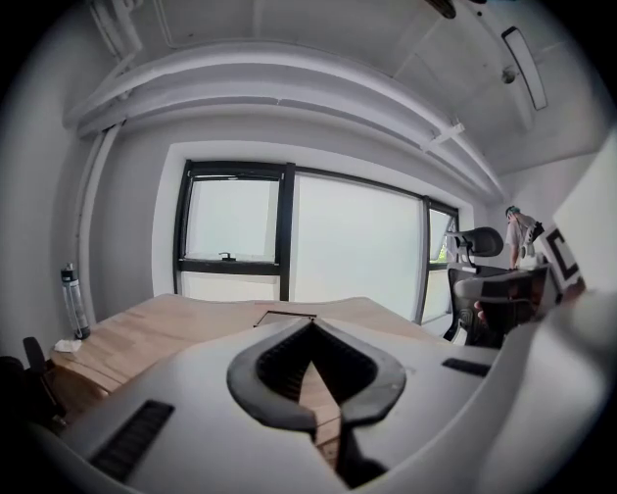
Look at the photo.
So how far away from us is the spot at (381, 153) in this picture, in millimeters? Digits only.
Answer: 1085
What is the distance between the spot at (303, 177) and the spot at (330, 214), measured point to point, in millimeters? Digits only.
Answer: 430
Camera-to-spot at (330, 214) range, in millimeters? Digits only.
Answer: 1365
is the camera less than 400 mm away from the spot at (175, 236)
Answer: Nope.
Depth ordering question: the spot at (398, 159) in front of the spot at (378, 272) relative to the camera?
Answer: Yep.
